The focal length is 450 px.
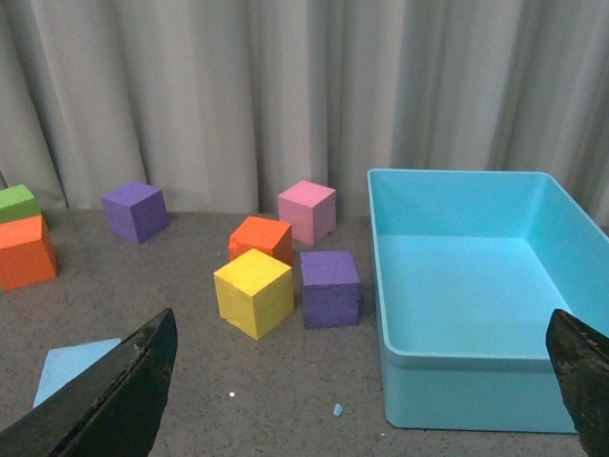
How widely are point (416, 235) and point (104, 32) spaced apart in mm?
502

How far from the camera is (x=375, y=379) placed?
16.92 inches

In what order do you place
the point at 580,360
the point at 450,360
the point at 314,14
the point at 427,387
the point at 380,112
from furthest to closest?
the point at 380,112
the point at 314,14
the point at 427,387
the point at 450,360
the point at 580,360

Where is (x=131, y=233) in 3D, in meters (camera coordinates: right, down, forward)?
(-0.245, 0.007, 0.643)

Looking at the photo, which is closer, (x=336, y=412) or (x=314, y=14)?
(x=336, y=412)

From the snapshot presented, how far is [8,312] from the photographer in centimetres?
52.9

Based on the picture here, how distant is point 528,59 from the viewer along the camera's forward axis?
61.2 centimetres

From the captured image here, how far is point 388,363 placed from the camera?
0.34m

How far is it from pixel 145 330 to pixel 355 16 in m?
0.60

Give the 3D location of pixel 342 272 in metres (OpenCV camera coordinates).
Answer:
(0.041, 0.046, 0.475)

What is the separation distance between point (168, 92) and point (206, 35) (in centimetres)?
10.6

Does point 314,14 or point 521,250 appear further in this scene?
point 521,250

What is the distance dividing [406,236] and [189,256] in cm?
30.5

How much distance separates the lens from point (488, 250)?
1.997 ft

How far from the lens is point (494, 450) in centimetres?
36.4

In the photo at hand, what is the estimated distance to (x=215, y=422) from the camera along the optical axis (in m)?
0.40

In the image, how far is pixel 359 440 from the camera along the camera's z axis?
0.38 m

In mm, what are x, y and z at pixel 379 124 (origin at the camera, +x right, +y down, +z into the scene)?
(110, -152, 658)

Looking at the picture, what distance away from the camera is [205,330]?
494mm

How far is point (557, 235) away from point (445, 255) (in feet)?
0.45

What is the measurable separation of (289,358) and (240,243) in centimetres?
14.6

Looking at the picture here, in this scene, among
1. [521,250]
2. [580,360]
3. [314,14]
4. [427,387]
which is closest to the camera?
[580,360]

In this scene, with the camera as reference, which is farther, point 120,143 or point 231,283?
point 120,143
